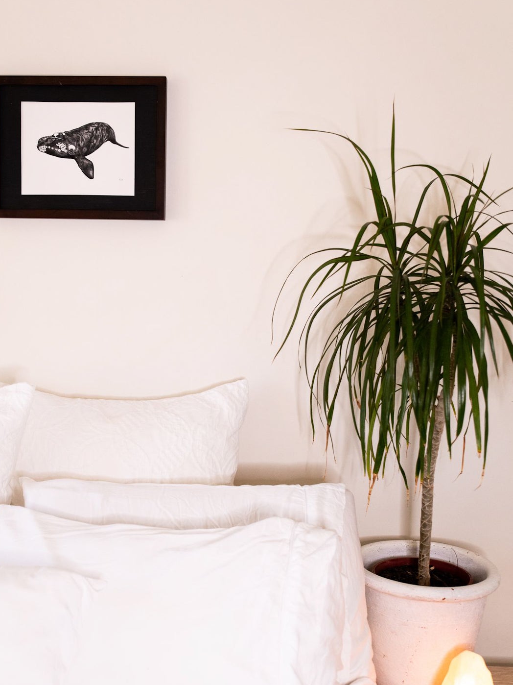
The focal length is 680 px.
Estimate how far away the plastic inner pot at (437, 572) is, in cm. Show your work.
Edges: (373, 566), (471, 577)
Physical size ≈ 22.9 cm
Size in the image = sqrt((471 - 373)^2 + (577 - 566)^2) = 99 px
Depth = focal length * physical size / size in the image = 680 * 22.9 / 99 = 157.3 cm
